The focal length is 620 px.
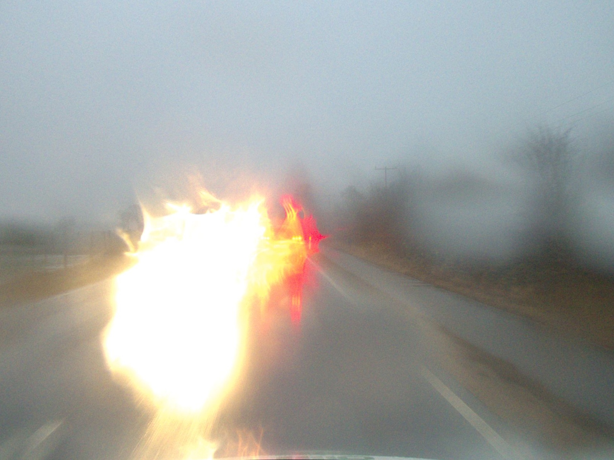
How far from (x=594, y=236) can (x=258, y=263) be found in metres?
10.5

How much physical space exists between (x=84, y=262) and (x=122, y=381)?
2518 centimetres

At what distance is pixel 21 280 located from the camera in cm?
2217

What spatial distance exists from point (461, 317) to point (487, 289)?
21.5 feet

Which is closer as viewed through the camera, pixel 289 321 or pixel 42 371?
pixel 42 371

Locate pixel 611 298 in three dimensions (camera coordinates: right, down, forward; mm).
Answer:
(5942, 1274, 12244)

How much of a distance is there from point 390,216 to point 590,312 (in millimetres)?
23212

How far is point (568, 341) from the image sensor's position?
9663 millimetres

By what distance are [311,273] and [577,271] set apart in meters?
9.10

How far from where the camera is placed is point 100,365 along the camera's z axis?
6.82 metres

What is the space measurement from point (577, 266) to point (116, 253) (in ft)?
90.0

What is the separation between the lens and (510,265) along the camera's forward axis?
1857 centimetres

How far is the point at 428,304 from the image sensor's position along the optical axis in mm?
13746

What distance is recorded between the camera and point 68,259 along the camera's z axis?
2796cm

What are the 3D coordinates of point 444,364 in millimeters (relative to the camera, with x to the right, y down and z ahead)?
(1676, 1564, 7616)

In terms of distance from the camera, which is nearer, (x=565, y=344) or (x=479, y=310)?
(x=565, y=344)

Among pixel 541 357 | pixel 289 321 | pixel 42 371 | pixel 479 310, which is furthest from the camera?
pixel 289 321

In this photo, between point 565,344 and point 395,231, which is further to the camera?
point 395,231

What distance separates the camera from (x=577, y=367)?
7.83 m

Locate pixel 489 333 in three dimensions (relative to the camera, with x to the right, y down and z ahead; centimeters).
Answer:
(297, 161, 1018)

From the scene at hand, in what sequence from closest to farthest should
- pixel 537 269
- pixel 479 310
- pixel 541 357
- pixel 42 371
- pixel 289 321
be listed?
pixel 42 371 → pixel 541 357 → pixel 479 310 → pixel 537 269 → pixel 289 321

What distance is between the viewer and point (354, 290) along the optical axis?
15746mm

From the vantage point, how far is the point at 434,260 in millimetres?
25165
